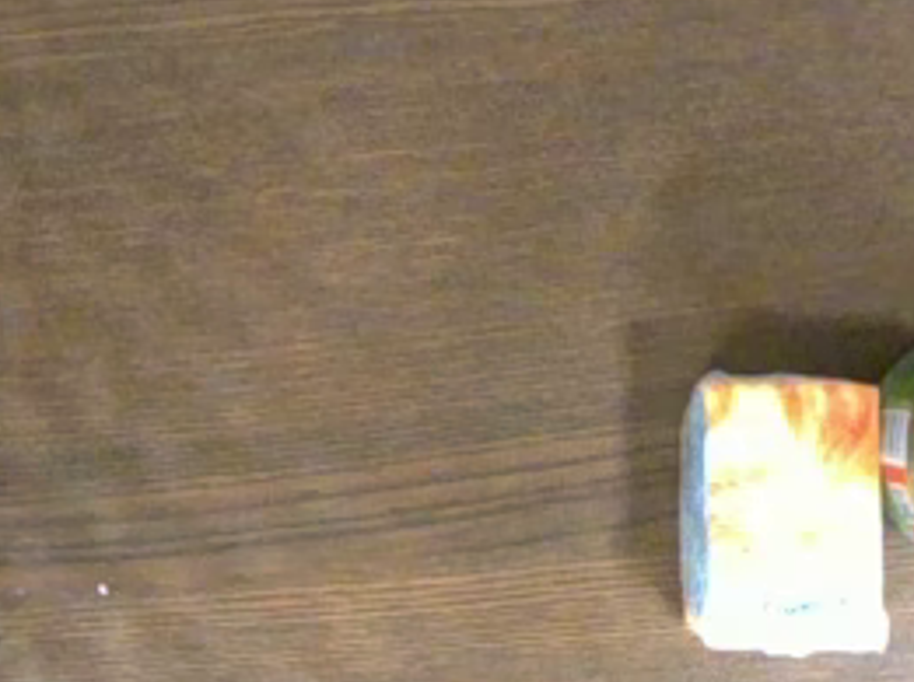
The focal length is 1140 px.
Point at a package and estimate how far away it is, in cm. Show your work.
Position in the image: (775, 452)
Edge pixels: (774, 379), (787, 655)
Apparent size = sqrt((787 - 774)^2 + (655 - 379)^2) = 276 px
Actual size ≈ 7.6 cm
Depth = focal length * actual size / apparent size = 1140 * 7.6 / 276 = 31.4 cm
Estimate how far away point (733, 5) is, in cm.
37.5
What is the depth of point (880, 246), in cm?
35.8
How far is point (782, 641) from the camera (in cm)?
31.4
